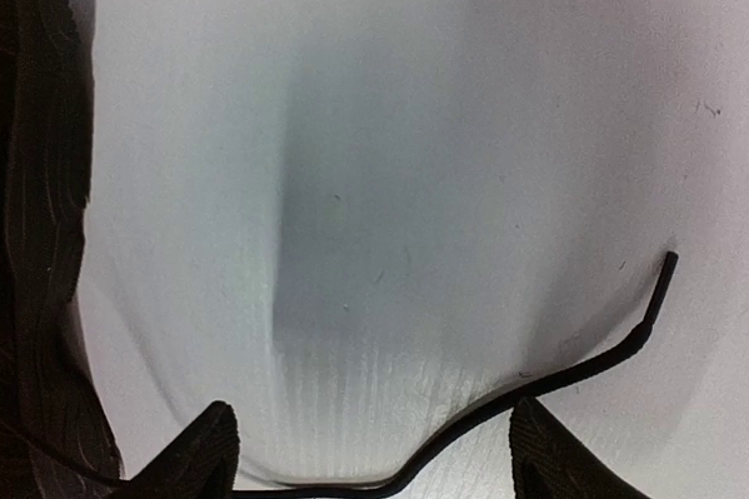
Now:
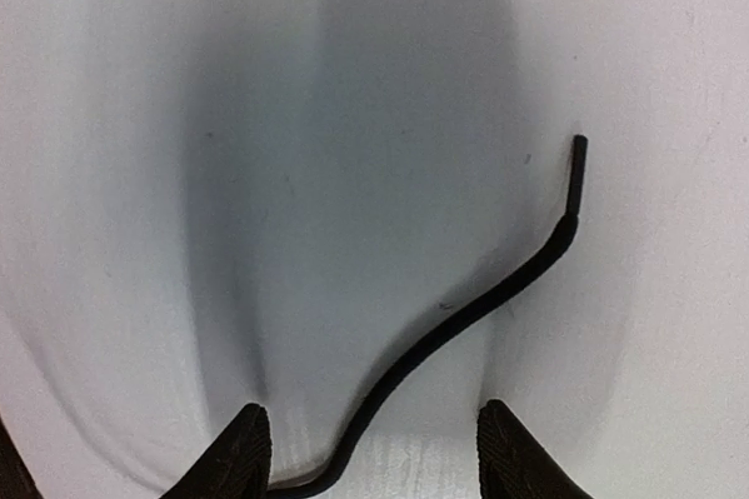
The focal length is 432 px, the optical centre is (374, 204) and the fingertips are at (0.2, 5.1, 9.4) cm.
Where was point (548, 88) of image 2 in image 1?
[654, 203]
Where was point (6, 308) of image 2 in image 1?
[113, 297]
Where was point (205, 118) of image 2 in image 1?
[333, 181]
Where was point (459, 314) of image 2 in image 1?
[534, 383]
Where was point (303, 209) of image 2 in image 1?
[416, 276]
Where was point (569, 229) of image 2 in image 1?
[642, 336]
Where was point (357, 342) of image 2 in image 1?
[443, 390]
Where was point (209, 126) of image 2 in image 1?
[336, 190]
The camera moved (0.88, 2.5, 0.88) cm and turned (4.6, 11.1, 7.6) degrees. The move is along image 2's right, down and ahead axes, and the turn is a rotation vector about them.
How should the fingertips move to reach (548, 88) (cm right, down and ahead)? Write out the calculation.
Same point in image 1: (654, 203)
Lens distortion: significant, but it mostly cancels in the depth
With the camera's turn undone = (654, 203) rotated by (-4.6, -11.1, -7.6) degrees = (547, 208)
Parallax in y = 208 - 88 = 120 px
Pixels from centre = 208 - 204 = 4 px
Depth = (focal length · move down - pixels from centre · move ahead) / parallax = (432 · 2.5 - 4 · 0.88) / 120 = (1080 - 3.52) / 120 = 1076.48 / 120 = 9.0 cm
Right of the camera ≈ 3.9 cm
Down from the camera ≈ -2.6 cm
From the fingertips = (right, down, depth) - fingertips = (3.9, -2.6, 9.0) - (0.2, 5.1, 9.4) = (3.7, -7.7, -0.4) cm
Between the fingers? no
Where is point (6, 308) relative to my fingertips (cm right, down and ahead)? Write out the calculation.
Same point in image 1: (113, 297)
Lens distortion: too large to triangulate
Estimated depth ≈ 10.9 cm
Right of the camera ≈ -12.8 cm
Down from the camera ≈ 3.6 cm
From the fingertips = (right, down, depth) - fingertips = (-12.8, 3.6, 10.9) - (0.2, 5.1, 9.4) = (-13.0, -1.5, 1.5) cm
Between the fingers? no
